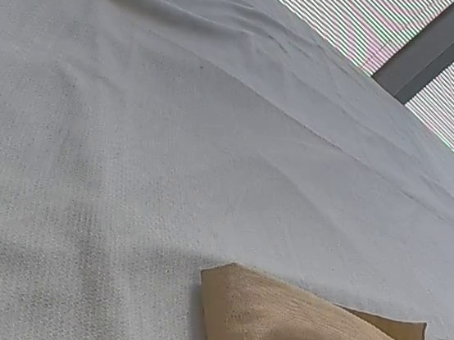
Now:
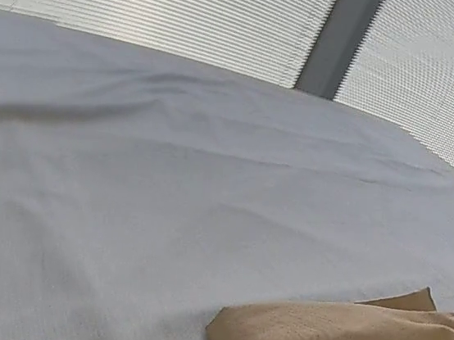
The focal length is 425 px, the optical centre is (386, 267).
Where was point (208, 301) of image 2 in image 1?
[210, 248]
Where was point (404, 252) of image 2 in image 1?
[414, 277]
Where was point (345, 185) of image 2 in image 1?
[383, 190]
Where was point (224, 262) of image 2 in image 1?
[241, 216]
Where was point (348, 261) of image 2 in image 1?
[359, 264]
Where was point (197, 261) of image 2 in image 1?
[215, 203]
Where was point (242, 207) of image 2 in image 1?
[279, 170]
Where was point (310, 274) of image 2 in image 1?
[319, 261]
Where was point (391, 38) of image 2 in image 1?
out of view
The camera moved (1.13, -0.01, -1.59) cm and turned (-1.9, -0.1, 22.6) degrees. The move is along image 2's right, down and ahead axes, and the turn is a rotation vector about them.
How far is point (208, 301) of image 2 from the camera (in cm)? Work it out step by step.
Match in image 1: (210, 248)
Lens distortion: too large to triangulate
Estimated depth ≈ 29.3 cm
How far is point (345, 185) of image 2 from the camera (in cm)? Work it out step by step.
Match in image 1: (383, 190)
Lens distortion: small
Without the rotation = (383, 190) rotated by (1.9, 0.1, -22.6) degrees = (351, 183)
Disparity in x = 351 - 345 = 6 px, too small to triangulate
Estimated depth ≈ 66.2 cm
